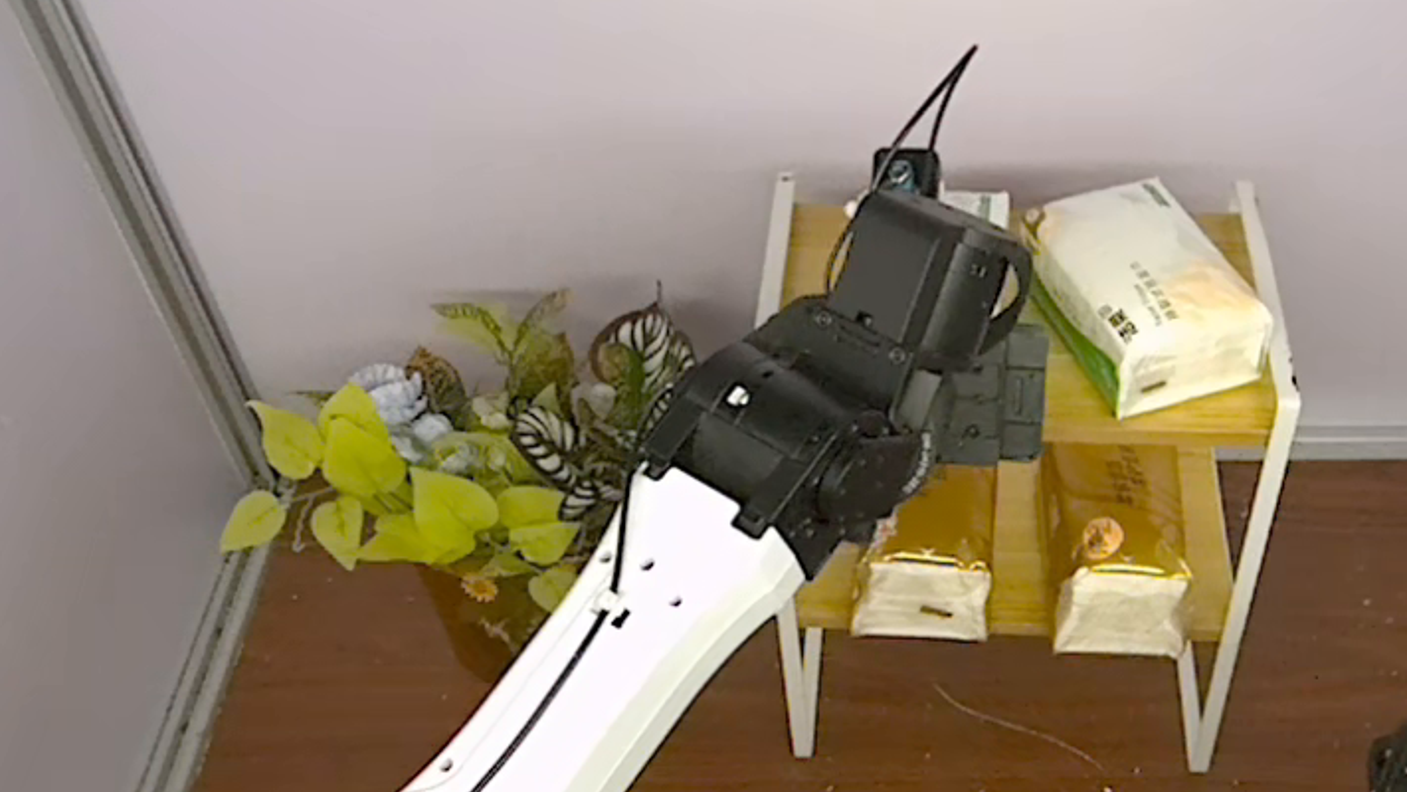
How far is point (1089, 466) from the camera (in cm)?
89.2
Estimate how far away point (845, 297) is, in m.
0.58
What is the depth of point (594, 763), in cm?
50.7
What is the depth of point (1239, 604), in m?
0.88
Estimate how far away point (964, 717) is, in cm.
106.5
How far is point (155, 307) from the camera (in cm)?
111.6
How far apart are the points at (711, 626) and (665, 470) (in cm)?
6.1
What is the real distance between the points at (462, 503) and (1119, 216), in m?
0.43
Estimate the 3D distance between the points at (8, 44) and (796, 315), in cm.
68.3
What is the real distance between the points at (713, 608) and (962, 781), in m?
0.54
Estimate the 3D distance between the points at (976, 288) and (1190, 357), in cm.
22.1
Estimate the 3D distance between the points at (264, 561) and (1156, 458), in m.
0.74
